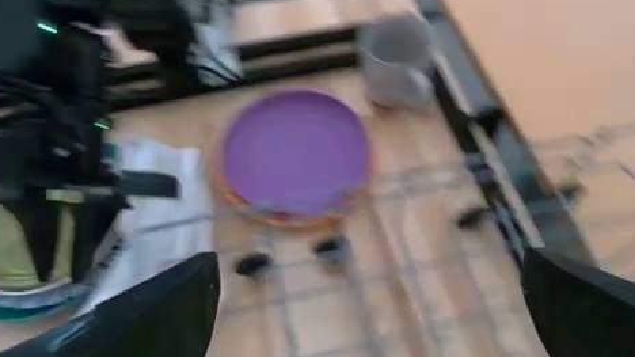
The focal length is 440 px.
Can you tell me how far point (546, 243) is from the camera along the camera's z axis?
0.53 meters

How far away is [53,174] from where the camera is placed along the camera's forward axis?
34.1 cm

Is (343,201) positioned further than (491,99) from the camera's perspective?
No

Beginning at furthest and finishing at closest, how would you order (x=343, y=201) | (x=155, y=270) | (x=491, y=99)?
1. (x=491, y=99)
2. (x=343, y=201)
3. (x=155, y=270)

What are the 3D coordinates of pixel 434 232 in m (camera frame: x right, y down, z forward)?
(0.148, 0.068, 0.548)

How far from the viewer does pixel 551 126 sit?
63.5cm

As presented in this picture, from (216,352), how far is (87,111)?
281mm

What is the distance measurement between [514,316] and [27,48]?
52.0 centimetres

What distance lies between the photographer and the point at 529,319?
0.49 metres

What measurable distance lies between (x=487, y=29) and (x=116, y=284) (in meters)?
0.68

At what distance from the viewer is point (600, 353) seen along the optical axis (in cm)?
7.7

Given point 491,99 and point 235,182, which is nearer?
point 235,182

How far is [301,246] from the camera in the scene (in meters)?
0.54

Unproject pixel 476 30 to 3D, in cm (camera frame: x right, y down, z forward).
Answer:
(27.0, -25.0, 74.9)

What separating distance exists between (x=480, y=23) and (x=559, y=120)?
0.23m

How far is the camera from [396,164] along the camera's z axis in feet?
1.98

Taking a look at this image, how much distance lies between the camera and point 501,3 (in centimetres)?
78.5

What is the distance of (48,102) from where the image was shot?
1.138 ft

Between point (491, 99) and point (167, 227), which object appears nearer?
point (167, 227)

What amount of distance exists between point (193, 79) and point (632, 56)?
2.297ft

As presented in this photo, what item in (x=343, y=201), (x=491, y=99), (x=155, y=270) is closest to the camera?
(x=155, y=270)

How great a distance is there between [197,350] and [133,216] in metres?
0.45

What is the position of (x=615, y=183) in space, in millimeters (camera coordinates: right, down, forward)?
(402, 7, 580)
